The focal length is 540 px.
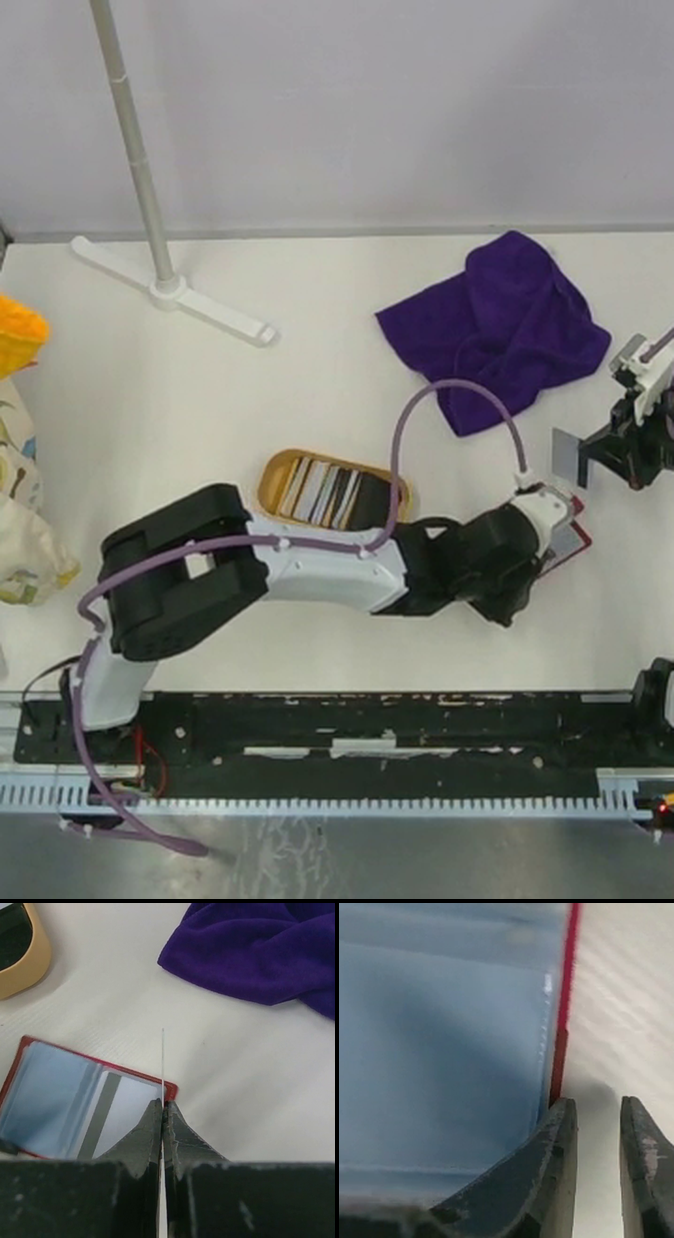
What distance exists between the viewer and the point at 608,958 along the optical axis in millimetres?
146

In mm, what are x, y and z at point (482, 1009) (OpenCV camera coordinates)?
(-6, -16, 144)

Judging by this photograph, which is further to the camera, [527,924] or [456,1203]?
[527,924]

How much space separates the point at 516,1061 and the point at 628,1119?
0.038 m

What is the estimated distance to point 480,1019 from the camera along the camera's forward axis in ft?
0.474

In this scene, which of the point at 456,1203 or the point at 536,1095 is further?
the point at 536,1095

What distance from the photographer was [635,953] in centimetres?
14.6

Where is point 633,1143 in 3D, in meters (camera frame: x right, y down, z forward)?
(0.025, 0.014, 0.105)

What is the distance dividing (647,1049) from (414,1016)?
0.209ft

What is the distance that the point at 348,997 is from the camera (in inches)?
5.52

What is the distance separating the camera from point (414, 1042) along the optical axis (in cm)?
14.4

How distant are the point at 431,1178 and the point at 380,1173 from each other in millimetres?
13

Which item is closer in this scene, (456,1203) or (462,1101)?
(456,1203)

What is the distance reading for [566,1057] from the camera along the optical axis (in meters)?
0.149

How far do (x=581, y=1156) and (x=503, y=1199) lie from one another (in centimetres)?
7.4

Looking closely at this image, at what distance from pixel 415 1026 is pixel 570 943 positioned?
0.046 meters

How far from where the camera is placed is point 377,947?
0.139 meters

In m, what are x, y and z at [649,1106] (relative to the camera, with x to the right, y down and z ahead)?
(0.042, 0.011, 0.154)

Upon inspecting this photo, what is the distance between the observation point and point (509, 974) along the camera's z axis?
14.4 centimetres

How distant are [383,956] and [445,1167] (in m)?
0.057

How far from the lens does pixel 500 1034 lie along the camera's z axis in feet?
0.478
